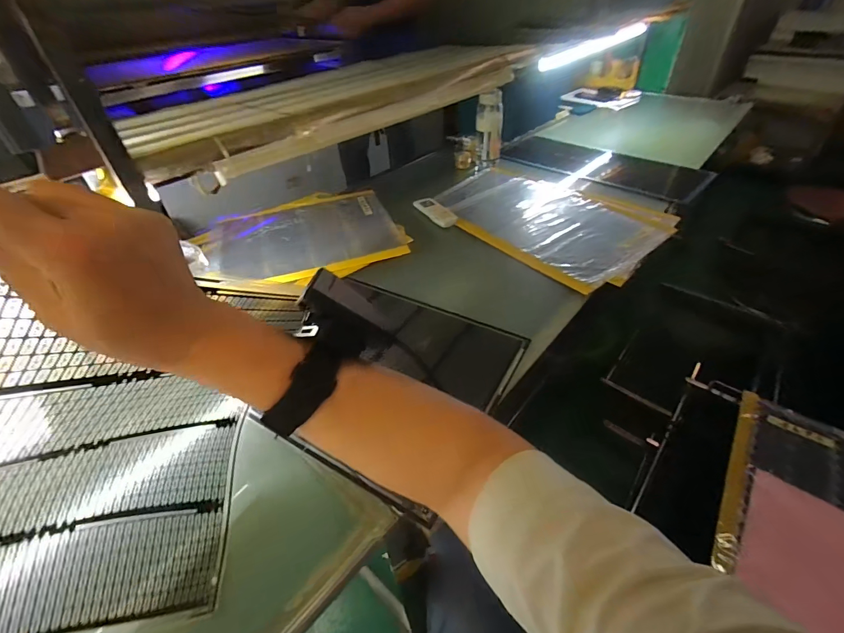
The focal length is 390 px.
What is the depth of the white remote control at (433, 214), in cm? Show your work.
Edges: (416, 200), (455, 224)
Actual size across the line of sight ~ 11.9 cm
Size in the image = sqrt((455 - 416)**2 + (224 - 200)**2) = 46 px
Distance = focal length * actual size / size in the image = 390 * 11.9 / 46 = 100.9 cm
